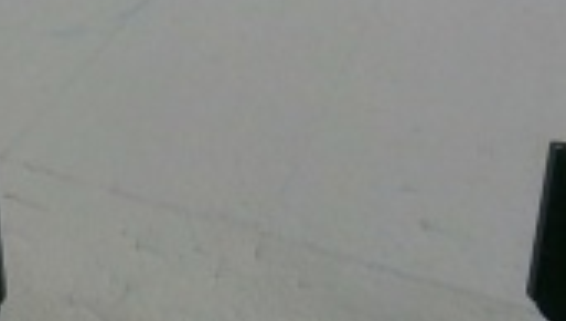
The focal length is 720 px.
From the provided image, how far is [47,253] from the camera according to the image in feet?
0.53

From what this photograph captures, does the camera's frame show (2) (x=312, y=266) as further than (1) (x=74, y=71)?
No

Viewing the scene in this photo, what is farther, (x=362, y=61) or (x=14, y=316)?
(x=362, y=61)

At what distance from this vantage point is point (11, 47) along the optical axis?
22.1 centimetres

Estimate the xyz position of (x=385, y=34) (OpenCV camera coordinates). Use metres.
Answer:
(0.030, -0.038, 0.220)

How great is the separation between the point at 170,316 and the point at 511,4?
146 millimetres

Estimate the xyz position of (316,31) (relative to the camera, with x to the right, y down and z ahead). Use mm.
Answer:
(9, -39, 223)

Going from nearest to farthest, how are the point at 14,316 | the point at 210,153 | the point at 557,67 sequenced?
1. the point at 14,316
2. the point at 210,153
3. the point at 557,67

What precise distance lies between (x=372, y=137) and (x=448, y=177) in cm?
2.2

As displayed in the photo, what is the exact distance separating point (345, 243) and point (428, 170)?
0.100ft

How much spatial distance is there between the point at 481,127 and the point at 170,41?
0.10 meters

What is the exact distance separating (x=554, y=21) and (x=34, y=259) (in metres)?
0.16

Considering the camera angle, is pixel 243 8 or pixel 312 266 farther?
pixel 243 8

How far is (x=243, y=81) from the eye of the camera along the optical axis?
206 millimetres

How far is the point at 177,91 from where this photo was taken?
0.667ft

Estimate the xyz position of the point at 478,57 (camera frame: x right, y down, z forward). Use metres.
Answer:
(0.054, -0.029, 0.211)

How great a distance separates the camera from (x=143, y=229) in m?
0.17

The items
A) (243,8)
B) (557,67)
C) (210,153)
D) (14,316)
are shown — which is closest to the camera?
(14,316)

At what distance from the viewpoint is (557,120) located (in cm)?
19.1

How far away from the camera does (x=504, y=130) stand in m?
0.19

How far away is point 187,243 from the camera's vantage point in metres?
0.16

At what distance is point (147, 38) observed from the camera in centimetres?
22.3
